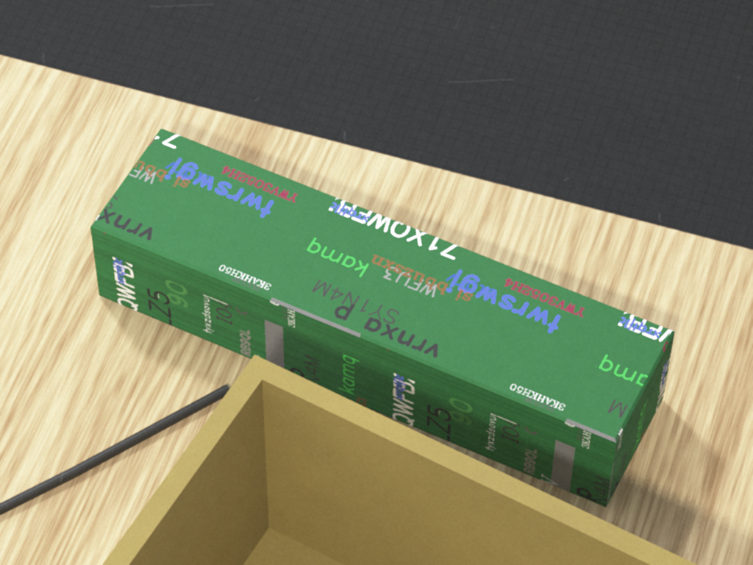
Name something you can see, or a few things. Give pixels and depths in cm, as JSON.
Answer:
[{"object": "box", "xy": [383, 314], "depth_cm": 78.9}]

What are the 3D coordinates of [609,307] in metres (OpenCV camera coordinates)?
(0.071, 0.008, 0.792)

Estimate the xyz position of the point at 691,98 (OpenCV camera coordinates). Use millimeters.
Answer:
(235, -137, 1935)

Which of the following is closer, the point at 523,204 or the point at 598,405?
the point at 598,405

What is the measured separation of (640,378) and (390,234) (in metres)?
0.09

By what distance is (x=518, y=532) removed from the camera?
0.71 meters

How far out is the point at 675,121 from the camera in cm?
192.1

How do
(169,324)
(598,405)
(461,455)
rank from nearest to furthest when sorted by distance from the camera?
(461,455) < (598,405) < (169,324)

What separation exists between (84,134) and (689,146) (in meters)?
1.08

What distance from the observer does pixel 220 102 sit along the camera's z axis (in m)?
1.93

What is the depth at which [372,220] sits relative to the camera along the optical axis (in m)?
0.81

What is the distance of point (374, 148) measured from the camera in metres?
1.90

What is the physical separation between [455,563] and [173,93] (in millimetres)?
1225

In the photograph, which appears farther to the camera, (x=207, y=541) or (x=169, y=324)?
(x=169, y=324)

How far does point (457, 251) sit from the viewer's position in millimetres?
804

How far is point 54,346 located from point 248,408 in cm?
12.6

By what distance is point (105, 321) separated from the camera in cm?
83.3

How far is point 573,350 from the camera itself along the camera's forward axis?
0.78 m
